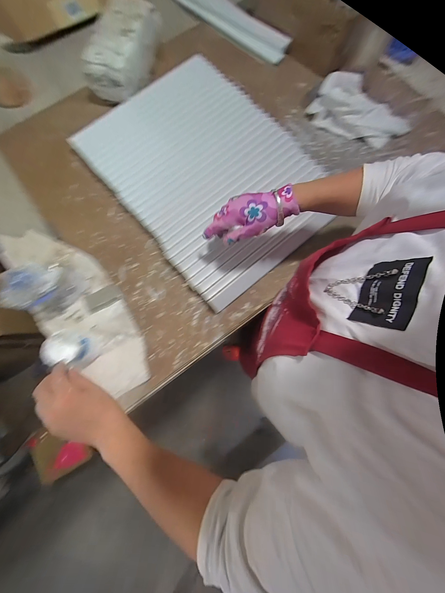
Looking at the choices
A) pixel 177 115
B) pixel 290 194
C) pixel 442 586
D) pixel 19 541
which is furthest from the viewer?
pixel 19 541

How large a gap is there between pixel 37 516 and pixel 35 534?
79mm

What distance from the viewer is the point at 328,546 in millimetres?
147

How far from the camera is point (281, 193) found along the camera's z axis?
350mm

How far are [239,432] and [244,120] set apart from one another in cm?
148.9

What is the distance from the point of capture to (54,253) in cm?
50.5

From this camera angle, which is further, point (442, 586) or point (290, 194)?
point (290, 194)

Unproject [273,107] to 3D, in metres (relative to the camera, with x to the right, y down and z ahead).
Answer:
(0.145, -0.538, 0.600)

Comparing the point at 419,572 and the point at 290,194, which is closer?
the point at 419,572

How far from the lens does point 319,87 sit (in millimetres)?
534

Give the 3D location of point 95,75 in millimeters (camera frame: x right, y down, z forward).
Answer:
(-324, -564, 536)

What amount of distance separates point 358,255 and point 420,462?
0.201m

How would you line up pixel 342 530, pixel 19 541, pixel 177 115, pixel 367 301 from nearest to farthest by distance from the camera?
pixel 342 530 → pixel 367 301 → pixel 177 115 → pixel 19 541

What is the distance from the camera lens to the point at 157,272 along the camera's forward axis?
0.516 meters

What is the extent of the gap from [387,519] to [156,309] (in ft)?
1.510

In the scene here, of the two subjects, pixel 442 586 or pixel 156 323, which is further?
pixel 156 323

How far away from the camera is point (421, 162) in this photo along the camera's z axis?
286mm

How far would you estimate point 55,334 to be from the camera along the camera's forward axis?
0.411 metres

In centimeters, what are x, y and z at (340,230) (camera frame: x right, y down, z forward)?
(28.5, -15.9, 51.0)

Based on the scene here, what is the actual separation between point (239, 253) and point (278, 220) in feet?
0.438

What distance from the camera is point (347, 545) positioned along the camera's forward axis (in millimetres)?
137

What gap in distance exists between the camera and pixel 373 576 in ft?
0.401

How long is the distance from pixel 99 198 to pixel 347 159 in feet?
2.171
